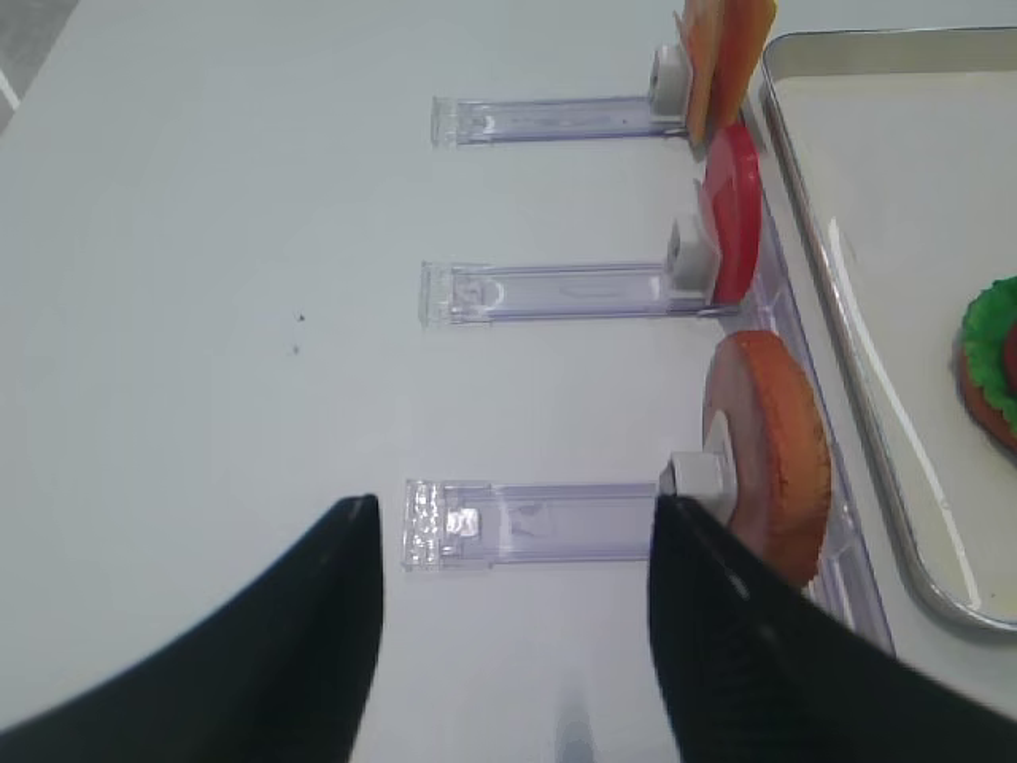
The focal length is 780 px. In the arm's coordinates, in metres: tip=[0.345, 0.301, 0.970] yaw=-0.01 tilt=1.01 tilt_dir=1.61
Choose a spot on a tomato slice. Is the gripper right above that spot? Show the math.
Tomato slice: pixel (731, 215)
Where the gripper would land: (551, 748)
Gap right in the image ≈ 0.088 m
Gap up in the image ≈ 0.199 m
Image right, in the arm's axes = (cos(yaw), sin(yaw)) = (cos(-0.01), sin(-0.01)) = (1.000, -0.010)
Image up, in the arm's axes = (-sin(yaw), cos(yaw)) = (0.010, 1.000)
Move = gap right × image right + gap up × image up = 0.088 × (1.000, -0.010) + 0.199 × (0.010, 1.000) = (0.090, 0.198) m
Goal = tip + move = (0.345, 0.301) + (0.090, 0.198) = (0.435, 0.499) m
Length of the move = √(0.090² + 0.198²) = 0.217 m
Lined up (within 0.02 m)? 0.217 ≥ 0.02, so no
